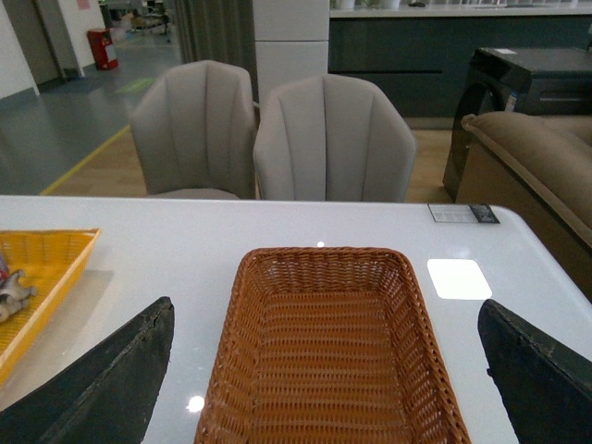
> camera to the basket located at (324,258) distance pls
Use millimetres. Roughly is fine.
The scene depth at the basket located at (324,258) is 542 mm.
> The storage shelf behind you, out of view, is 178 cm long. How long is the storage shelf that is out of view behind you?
178 cm
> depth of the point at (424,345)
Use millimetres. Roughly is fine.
The camera is separated from the point at (424,345) by 406 mm.
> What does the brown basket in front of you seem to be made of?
It seems to be made of woven wicker or a wicker-like material.
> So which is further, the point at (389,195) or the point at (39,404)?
Checking the point at (389,195) against the point at (39,404), the farther from the camera turns out to be the point at (389,195).
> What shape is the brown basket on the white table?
Rectangular
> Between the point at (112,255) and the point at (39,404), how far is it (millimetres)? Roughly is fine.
The point at (112,255) lies at a distance from the point at (39,404) of about 658 mm.
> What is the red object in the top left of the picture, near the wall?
It looks like a fire extinguisher.
